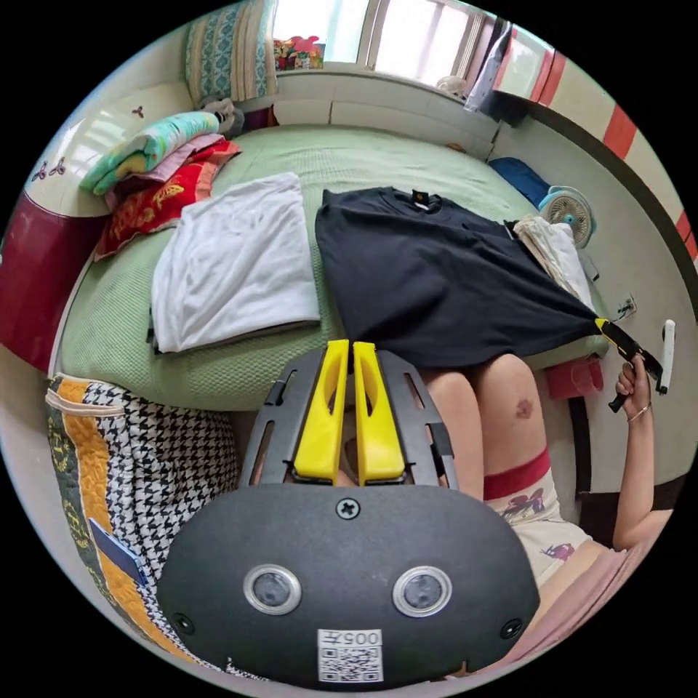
Operator: quick q: point column 334, row 257 under 50 centimetres from the cam?
(A) Yes (B) No
Robot: A
Operator: How far off is point column 235, row 261 from whoever took this picture?
(A) 28.9 centimetres (B) 44.1 centimetres
Robot: A
Operator: i need the depth for point column 263, row 210
(A) 60.7 centimetres (B) 114.3 centimetres (C) 32.3 centimetres
Robot: C
